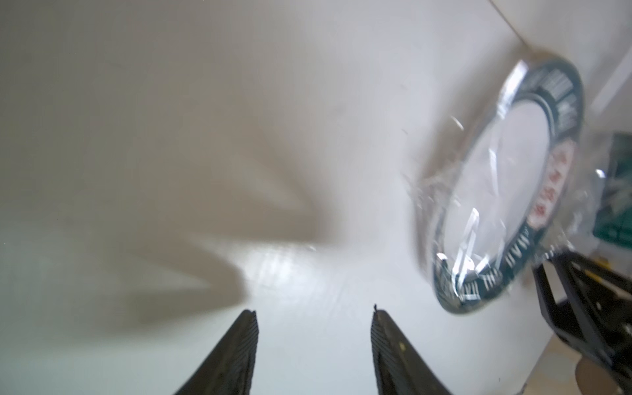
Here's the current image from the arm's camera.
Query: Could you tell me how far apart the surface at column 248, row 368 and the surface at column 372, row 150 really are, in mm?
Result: 102mm
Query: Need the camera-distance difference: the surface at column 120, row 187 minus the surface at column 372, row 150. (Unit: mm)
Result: -37mm
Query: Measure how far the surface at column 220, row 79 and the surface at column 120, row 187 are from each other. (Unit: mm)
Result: 46mm
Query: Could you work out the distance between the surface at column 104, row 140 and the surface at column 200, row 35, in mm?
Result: 41mm
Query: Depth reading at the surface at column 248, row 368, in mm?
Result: 85mm
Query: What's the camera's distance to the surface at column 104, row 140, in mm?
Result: 66mm
